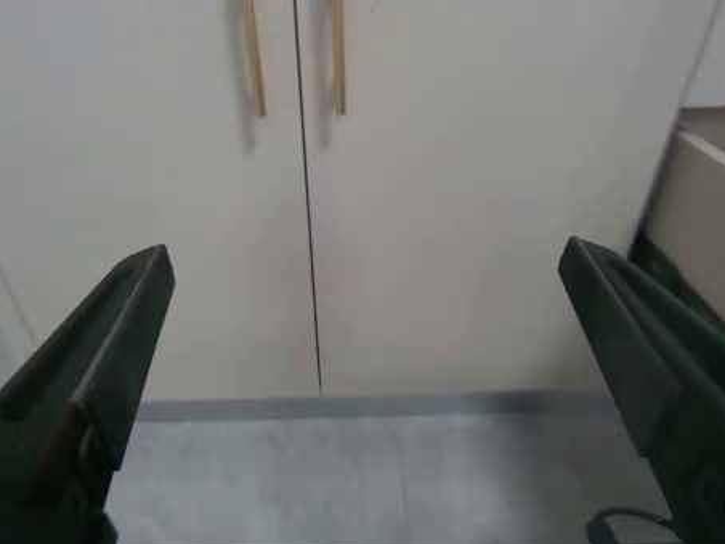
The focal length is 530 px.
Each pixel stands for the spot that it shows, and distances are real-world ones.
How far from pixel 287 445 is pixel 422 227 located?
1.526 ft

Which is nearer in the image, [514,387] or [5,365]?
[5,365]

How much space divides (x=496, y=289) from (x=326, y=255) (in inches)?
9.57

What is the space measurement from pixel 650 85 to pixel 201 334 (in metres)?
0.64

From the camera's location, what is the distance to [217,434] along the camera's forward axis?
35.30 inches

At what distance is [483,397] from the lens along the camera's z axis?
0.94m

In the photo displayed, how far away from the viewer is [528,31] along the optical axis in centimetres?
53.8

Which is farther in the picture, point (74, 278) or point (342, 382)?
point (342, 382)

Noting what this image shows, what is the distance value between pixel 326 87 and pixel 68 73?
0.26 meters

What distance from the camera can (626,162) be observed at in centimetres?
63.5

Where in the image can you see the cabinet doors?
[299,84]

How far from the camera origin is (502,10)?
1.716ft

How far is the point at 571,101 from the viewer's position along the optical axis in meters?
0.58

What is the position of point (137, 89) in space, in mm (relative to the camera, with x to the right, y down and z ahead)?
(-234, -190, 531)

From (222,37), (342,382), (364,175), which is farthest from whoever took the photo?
(342,382)

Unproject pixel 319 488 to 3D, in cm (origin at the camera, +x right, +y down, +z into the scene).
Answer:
(-7.0, 35.1, 83.6)

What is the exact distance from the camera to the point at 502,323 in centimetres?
77.9

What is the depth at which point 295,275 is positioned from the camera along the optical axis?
695 mm
